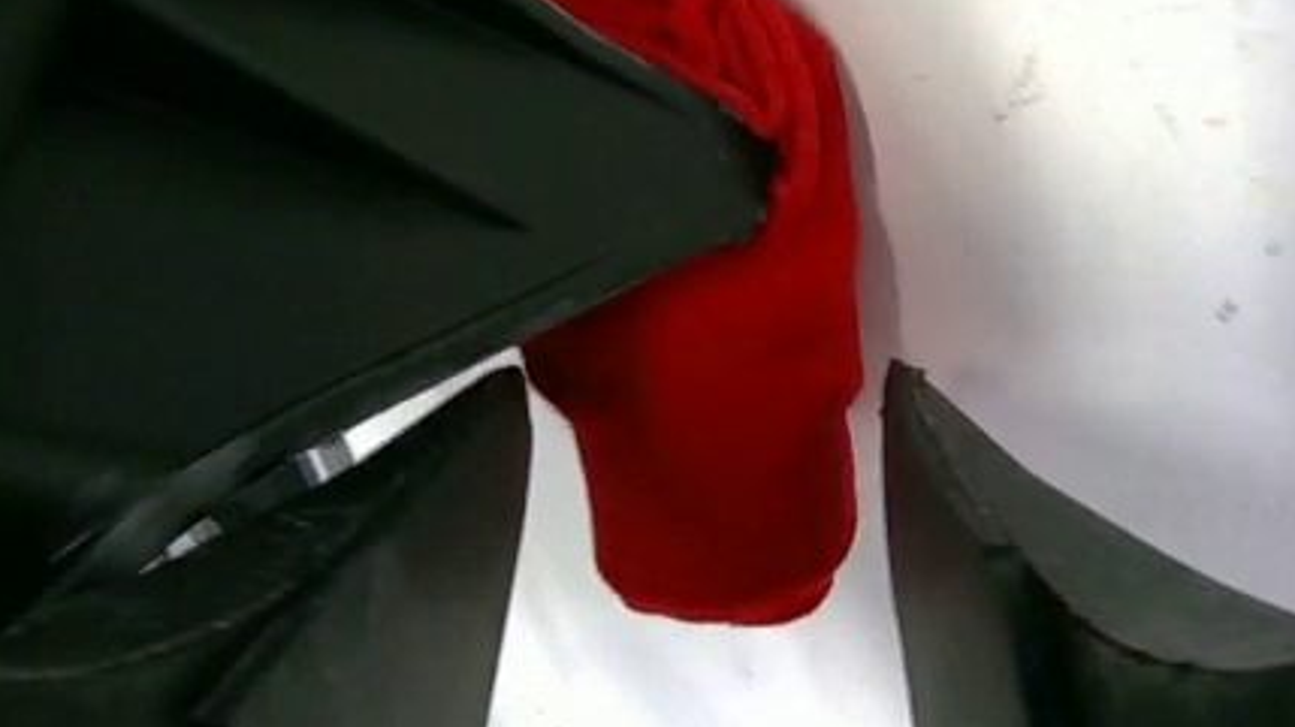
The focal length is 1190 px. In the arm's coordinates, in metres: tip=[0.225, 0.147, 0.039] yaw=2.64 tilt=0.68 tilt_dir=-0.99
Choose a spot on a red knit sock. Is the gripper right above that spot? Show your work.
Red knit sock: at (707, 384)
Spot straight below the gripper: (700, 397)
Offset right in the image ≈ 0.004 m
Offset up in the image ≈ 0.006 m
Image right, in the arm's axes = (cos(yaw), sin(yaw)) = (cos(2.64), sin(2.64)) = (-0.877, 0.481)
Image up, in the arm's axes = (-sin(yaw), cos(yaw)) = (-0.481, -0.877)
Move = offset right · image right + offset up · image up = 0.004 · (-0.877, 0.481) + 0.006 · (-0.481, -0.877) = (-0.006, -0.003) m
Target = tip + move = (0.225, 0.147) + (-0.006, -0.003) = (0.219, 0.144) m
Length of the move = √((-0.006)² + (-0.003)²) = 0.007 m
Lined up (within 0.02 m)? 0.007 < 0.02, so yes
